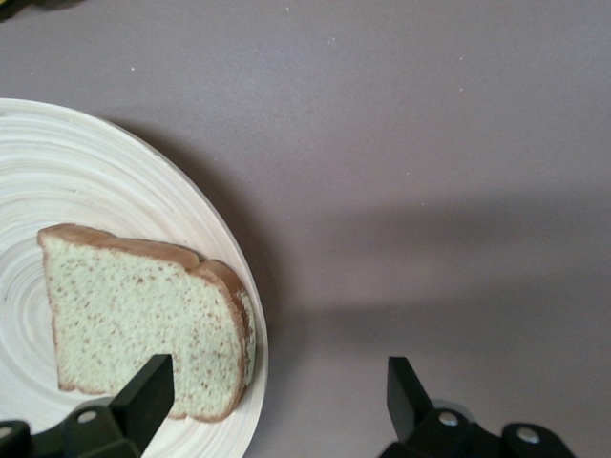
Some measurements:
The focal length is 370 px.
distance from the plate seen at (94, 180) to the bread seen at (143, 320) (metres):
0.084
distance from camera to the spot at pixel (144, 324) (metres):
0.204
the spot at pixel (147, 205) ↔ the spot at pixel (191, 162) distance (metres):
0.042
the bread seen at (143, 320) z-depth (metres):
0.203
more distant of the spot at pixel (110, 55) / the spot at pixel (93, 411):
spot at pixel (110, 55)
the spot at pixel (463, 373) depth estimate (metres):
0.237
